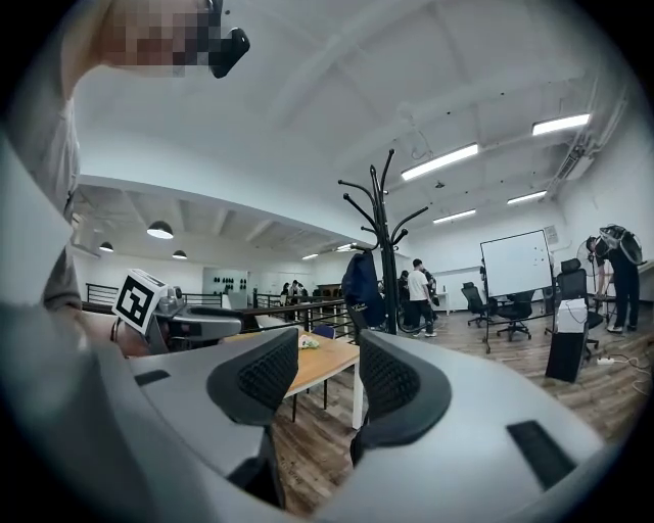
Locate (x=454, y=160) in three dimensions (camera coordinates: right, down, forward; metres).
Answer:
(1.795, -1.404, 1.617)

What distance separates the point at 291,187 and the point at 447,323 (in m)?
4.803

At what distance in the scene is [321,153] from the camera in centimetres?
259.8

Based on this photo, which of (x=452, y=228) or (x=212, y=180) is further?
(x=452, y=228)

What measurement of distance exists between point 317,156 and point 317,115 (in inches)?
33.08

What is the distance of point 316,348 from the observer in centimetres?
108.4

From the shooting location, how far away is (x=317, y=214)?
2.436 meters

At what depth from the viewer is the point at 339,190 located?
3.058 meters

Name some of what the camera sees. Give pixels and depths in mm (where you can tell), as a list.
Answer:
- blue bag (362, 290): 534 mm
- rack (387, 235)

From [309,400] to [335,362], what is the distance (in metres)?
0.918

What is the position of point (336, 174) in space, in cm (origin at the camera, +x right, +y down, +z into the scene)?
(18.0, -184.2, 309.7)

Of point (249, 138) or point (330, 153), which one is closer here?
point (249, 138)

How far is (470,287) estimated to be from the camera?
10.586 feet

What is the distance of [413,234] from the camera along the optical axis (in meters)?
5.244

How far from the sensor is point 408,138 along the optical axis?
2.132 metres

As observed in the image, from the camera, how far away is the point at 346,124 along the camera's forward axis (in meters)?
1.991

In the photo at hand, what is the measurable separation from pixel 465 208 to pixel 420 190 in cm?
220.7

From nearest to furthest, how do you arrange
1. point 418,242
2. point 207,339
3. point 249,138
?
point 207,339 → point 249,138 → point 418,242
